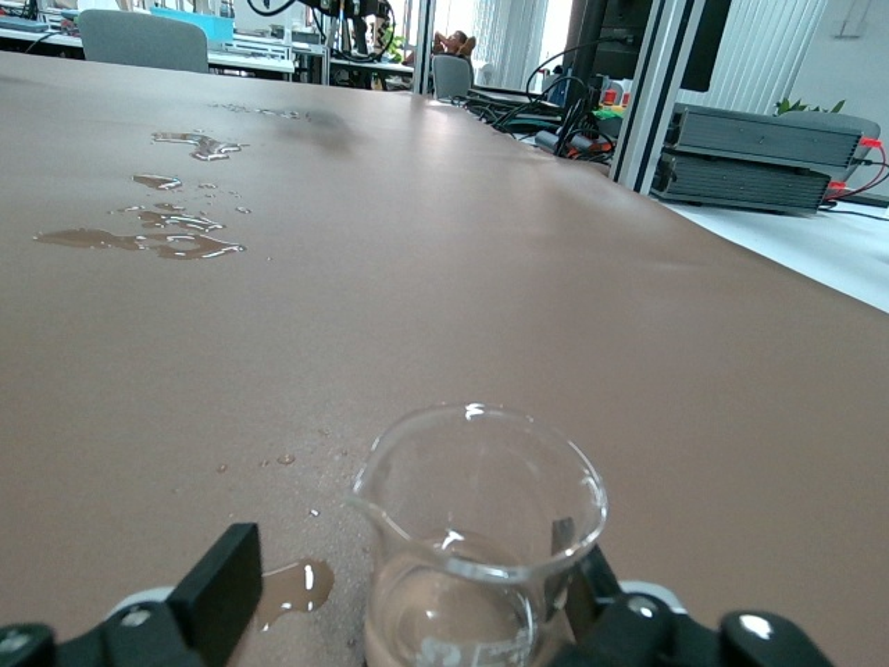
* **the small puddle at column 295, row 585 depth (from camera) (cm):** 15.2
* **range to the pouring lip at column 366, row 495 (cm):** 17.9
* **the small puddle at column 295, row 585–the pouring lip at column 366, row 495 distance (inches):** 1.4
